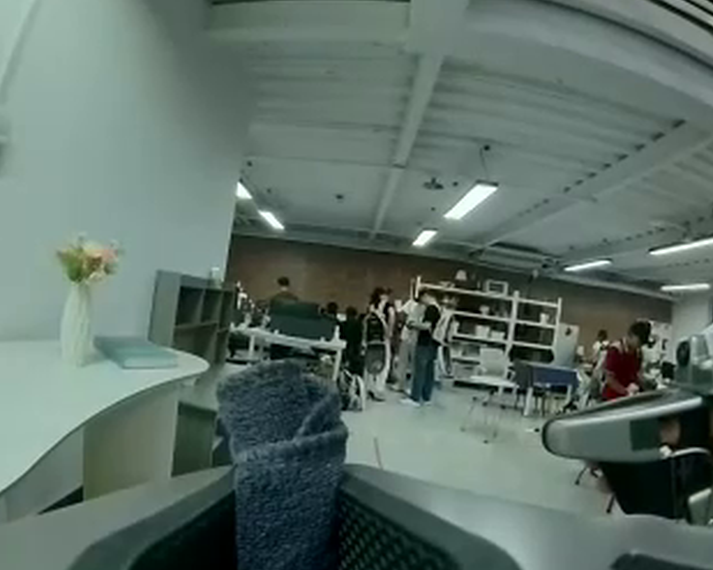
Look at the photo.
Q: What's the depth of the spot at (x=356, y=243) in this frame? Give it in m.
A: 5.37
Q: What distance is there between the spot at (x=197, y=195) and the spot at (x=425, y=15)? Give it in m.
A: 1.54
Q: What distance separates the spot at (x=379, y=241) from the spot at (x=398, y=116)? Give it in m.
A: 2.64
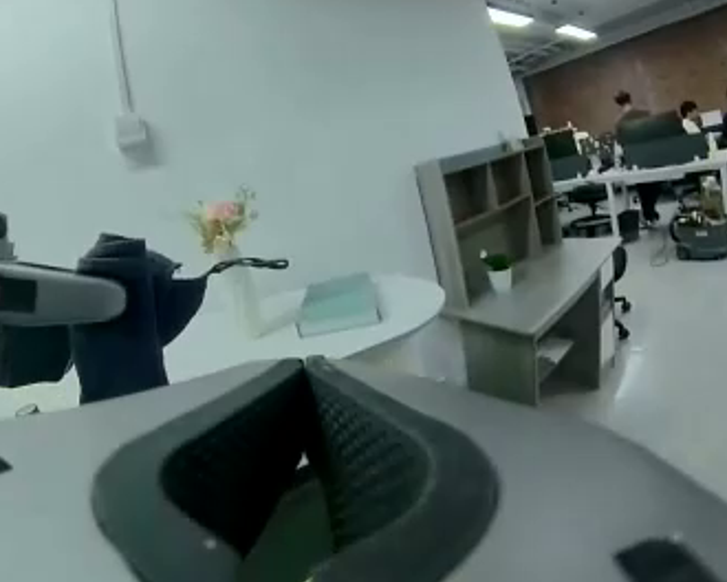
Q: What's the depth of the spot at (x=470, y=117) in this frame? Give it in m.
A: 1.46
Q: What distance is there between the spot at (x=470, y=117) and the spot at (x=283, y=186)? Give it in m.
A: 1.03
Q: What distance separates the spot at (x=472, y=340) from the spot at (x=556, y=353)? Give it in m.
A: 0.57
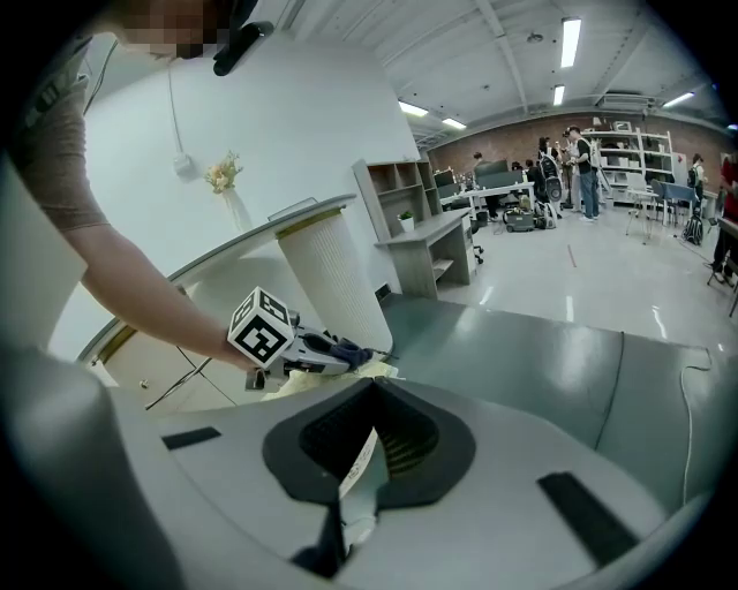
Q: What's the depth of the spot at (x=221, y=383) in this frame? Give it in m.
A: 0.43
Q: What distance is there between the spot at (x=524, y=391) and the spot at (x=503, y=255)? Give it in m.
A: 2.05
Q: What distance separates the spot at (x=221, y=383) from the spot at (x=428, y=193)? Give it in m.
A: 2.06
